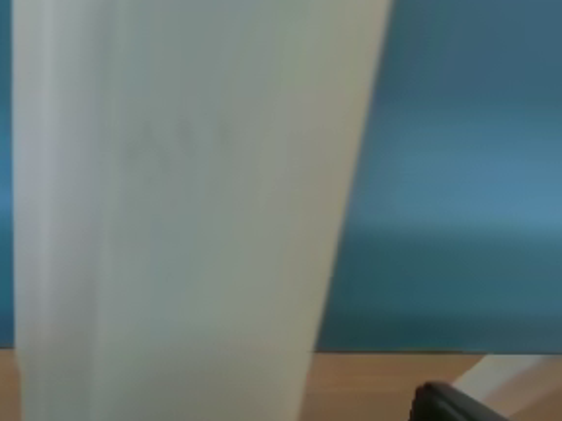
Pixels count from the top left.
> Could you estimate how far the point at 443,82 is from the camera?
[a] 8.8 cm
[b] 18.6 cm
[a] 8.8 cm
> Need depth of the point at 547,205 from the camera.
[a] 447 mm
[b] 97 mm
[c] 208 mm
[b] 97 mm
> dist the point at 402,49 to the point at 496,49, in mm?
13 mm
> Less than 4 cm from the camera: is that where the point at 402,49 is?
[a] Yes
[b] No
[b] No
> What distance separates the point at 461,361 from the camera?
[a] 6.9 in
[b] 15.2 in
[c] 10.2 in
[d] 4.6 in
[b] 15.2 in
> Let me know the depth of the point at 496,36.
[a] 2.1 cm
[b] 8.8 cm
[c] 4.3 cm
[b] 8.8 cm
